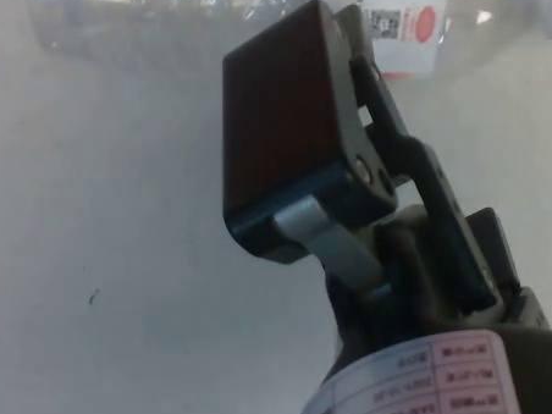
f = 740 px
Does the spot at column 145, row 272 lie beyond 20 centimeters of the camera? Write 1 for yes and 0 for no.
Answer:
1
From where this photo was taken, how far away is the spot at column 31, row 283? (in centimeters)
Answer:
45.8 centimeters
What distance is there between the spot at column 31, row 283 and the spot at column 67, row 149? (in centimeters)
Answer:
10.8 centimeters
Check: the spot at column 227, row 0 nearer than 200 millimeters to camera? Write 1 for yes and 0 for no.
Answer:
0
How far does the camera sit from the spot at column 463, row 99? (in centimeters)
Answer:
37.0 centimeters
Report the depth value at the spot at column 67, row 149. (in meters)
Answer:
0.392 meters
